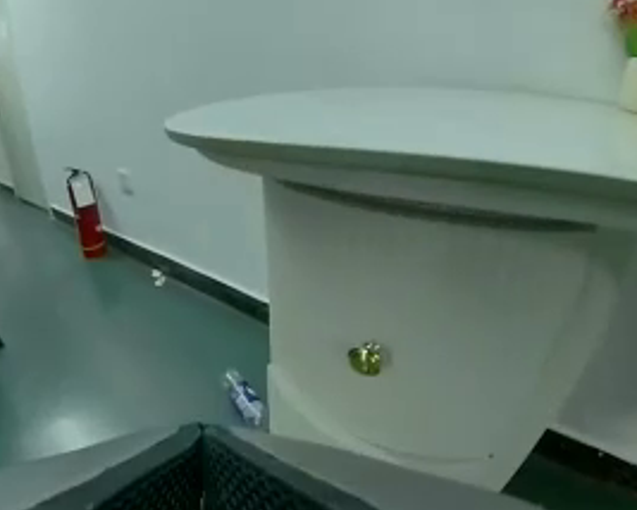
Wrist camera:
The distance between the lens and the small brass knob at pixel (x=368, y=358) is 273 mm.
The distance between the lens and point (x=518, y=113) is 287 mm.
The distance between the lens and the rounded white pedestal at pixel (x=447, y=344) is 246 mm.
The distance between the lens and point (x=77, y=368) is 920 mm.
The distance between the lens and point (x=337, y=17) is 697 mm.
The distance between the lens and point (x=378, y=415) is 296 mm.
